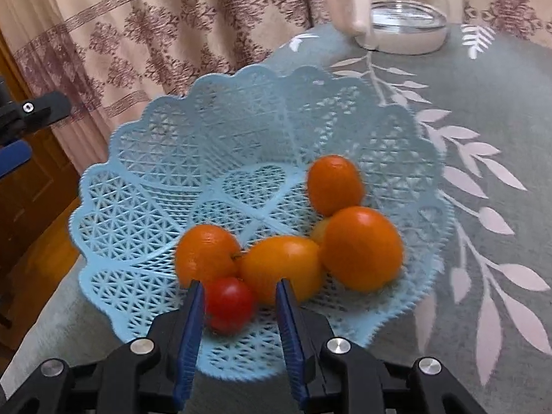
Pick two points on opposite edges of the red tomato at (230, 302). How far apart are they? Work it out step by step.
Actual span ≈ 2.8 cm
Opposite edges: (230, 277), (230, 334)
Apparent span = 334 - 277 = 57 px
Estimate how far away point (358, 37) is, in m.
0.343
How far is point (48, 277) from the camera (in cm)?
128.9
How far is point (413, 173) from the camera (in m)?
0.158
